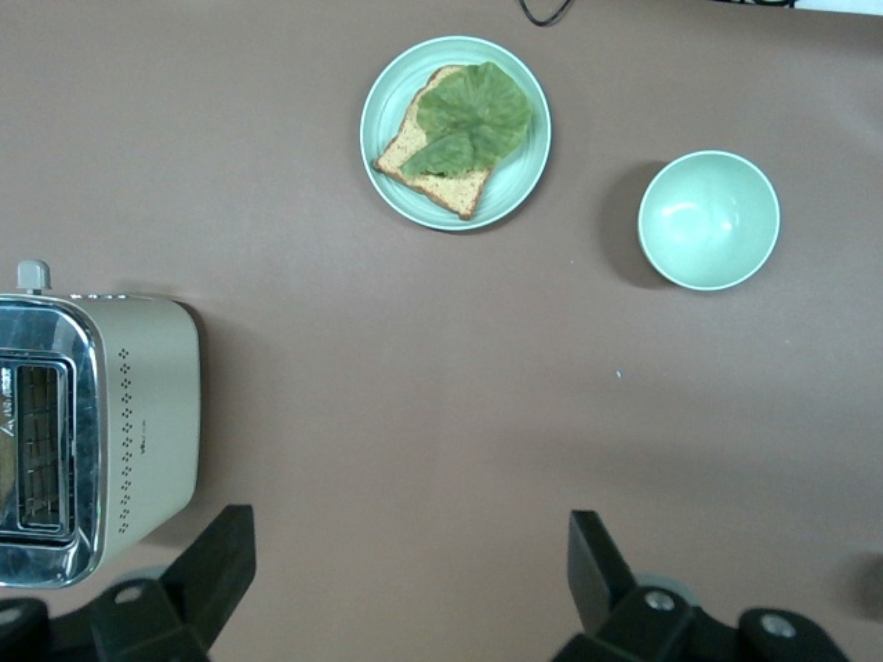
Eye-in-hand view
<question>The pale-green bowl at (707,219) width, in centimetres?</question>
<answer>My estimate is 13.5 centimetres.</answer>
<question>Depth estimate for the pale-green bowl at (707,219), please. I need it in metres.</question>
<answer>Depth: 0.556 metres.</answer>
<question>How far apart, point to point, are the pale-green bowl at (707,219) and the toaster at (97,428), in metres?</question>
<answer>approx 0.607 metres</answer>
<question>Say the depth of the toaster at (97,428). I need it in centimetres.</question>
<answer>Its depth is about 43.9 centimetres.</answer>
